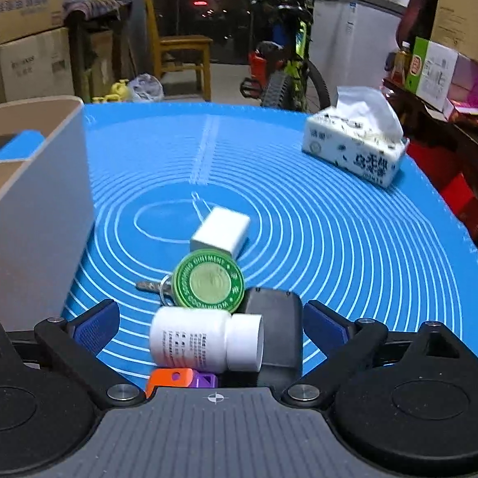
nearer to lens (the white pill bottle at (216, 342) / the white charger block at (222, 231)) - The white pill bottle
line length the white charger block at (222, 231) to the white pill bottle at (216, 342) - 0.110 m
